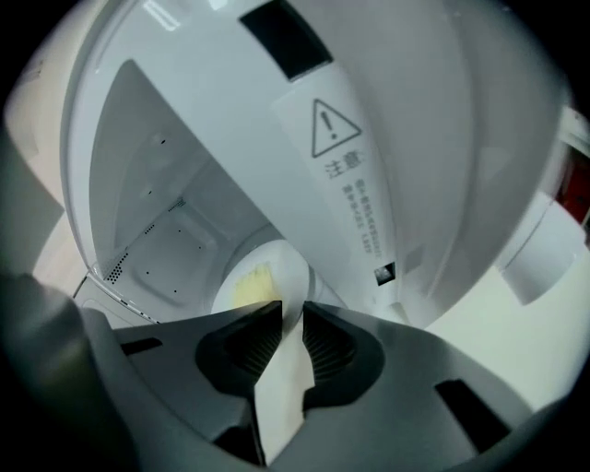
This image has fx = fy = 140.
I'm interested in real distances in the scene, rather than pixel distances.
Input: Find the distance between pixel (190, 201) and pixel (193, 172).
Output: about 0.100m
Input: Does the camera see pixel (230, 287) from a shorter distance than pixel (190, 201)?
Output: yes
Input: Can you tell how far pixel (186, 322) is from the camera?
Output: about 0.055m
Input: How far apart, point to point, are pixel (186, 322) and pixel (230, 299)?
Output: about 0.117m
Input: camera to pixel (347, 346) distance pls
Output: about 0.056m
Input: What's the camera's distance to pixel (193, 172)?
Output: about 0.233m
